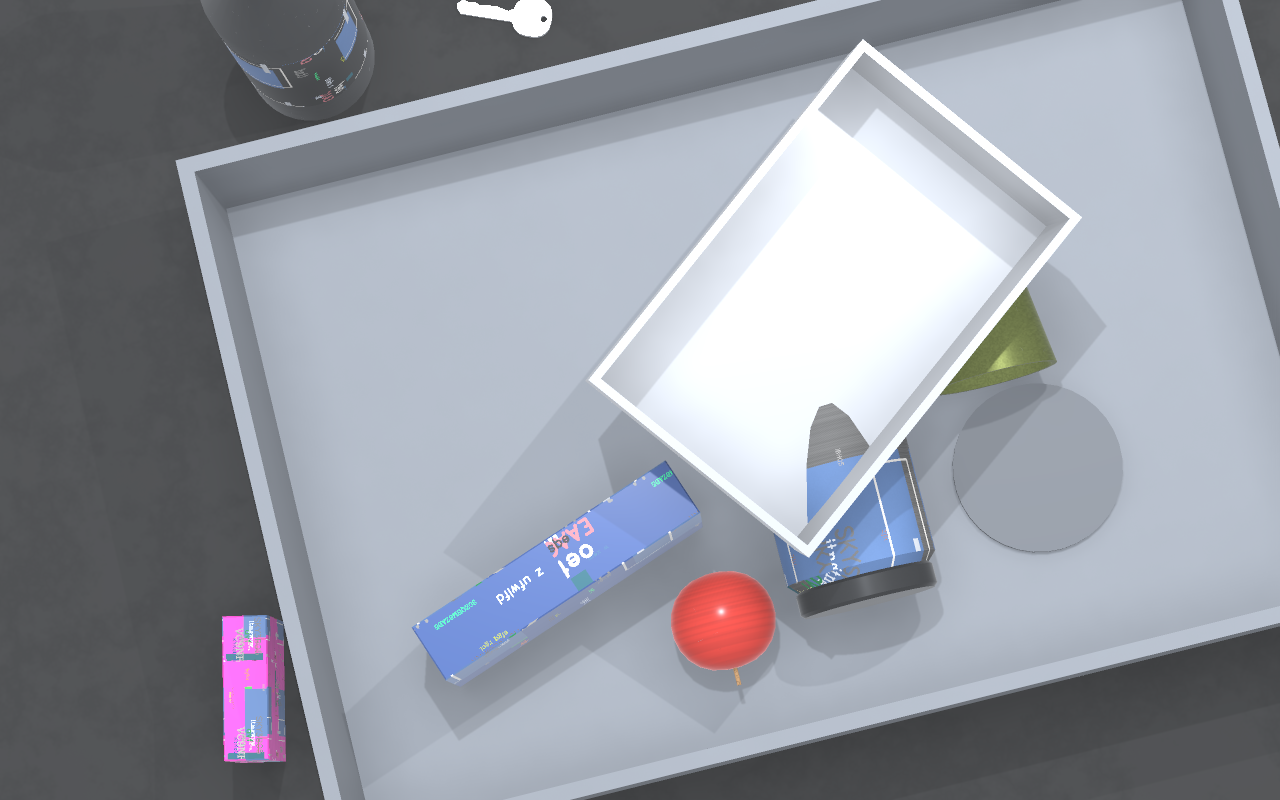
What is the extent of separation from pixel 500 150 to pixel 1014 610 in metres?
0.41

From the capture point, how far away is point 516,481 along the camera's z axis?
1.98 m

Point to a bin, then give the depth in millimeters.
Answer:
[833, 293], 1896 millimeters

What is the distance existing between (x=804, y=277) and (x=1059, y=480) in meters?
0.21

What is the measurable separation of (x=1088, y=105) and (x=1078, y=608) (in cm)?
29.9

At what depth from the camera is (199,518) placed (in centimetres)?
199.0

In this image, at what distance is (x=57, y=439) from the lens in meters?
2.00

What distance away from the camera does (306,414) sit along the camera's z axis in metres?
1.99

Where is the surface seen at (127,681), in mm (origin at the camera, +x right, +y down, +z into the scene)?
(-301, 165, 1980)

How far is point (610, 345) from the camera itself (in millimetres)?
1992

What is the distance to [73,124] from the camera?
2.02 metres

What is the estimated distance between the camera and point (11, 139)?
2.02m

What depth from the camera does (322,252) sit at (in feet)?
6.58

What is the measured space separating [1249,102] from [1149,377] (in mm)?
186

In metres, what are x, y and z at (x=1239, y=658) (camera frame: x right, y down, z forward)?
(0.349, 0.150, 1.961)

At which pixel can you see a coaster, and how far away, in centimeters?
[1037, 467], 197.1 centimeters
